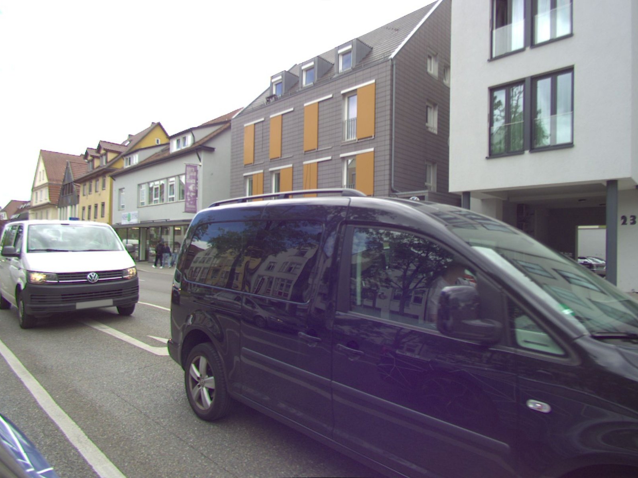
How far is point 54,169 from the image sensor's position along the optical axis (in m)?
59.4

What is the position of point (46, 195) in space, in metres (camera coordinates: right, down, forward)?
(-39.48, -6.12, 58.76)

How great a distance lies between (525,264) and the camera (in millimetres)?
1787

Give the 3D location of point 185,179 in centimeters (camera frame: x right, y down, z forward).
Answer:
(-882, -383, 2653)

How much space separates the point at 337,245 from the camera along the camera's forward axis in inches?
94.3

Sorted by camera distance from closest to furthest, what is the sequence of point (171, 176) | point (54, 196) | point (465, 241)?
point (465, 241) → point (171, 176) → point (54, 196)

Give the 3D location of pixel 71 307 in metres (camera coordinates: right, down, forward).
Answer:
(-4.20, 1.13, 6.88)

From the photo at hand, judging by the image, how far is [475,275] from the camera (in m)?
2.54

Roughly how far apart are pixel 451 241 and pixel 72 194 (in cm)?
5567

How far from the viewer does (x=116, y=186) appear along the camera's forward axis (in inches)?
1503

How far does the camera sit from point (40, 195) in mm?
60972

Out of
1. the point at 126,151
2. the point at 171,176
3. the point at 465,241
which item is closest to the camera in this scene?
the point at 465,241

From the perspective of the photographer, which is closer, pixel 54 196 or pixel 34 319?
pixel 34 319

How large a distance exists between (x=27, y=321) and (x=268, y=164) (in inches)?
613

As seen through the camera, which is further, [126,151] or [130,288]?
[126,151]

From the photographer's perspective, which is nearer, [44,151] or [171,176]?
[171,176]

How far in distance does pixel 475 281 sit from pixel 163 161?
102 feet

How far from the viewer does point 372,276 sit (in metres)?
3.89

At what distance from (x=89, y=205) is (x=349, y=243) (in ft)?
162

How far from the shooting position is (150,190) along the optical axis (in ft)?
110

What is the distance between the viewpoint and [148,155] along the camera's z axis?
35.9 metres

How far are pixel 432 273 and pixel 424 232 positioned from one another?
1.00 metres

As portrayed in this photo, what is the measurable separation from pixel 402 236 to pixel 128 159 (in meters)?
39.8
